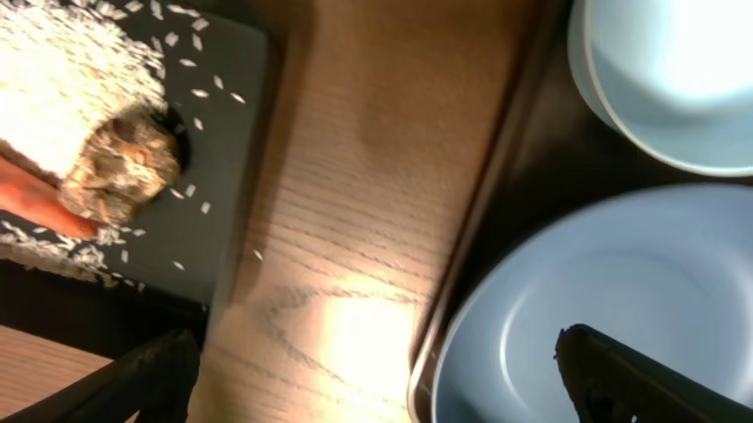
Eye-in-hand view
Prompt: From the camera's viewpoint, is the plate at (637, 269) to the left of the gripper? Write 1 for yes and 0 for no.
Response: 0

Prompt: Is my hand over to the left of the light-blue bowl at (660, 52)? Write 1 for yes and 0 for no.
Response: 1

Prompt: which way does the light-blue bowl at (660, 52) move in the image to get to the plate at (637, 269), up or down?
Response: down

